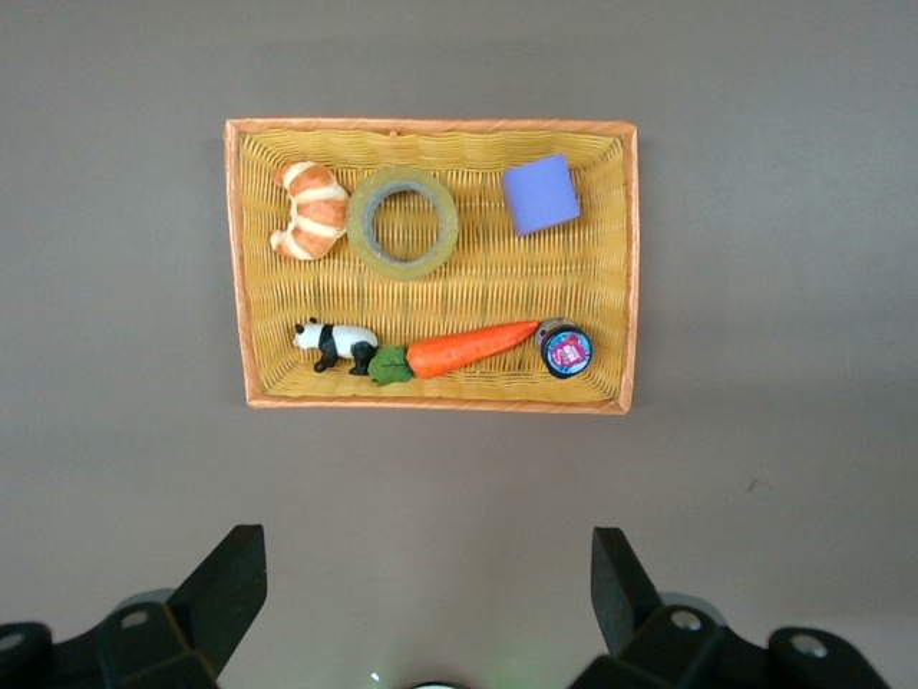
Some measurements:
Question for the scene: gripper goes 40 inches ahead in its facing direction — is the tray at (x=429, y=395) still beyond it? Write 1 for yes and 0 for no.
0

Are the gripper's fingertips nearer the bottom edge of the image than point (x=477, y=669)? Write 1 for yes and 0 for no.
0

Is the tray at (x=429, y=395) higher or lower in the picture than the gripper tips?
higher

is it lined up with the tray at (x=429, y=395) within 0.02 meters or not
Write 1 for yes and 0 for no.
0

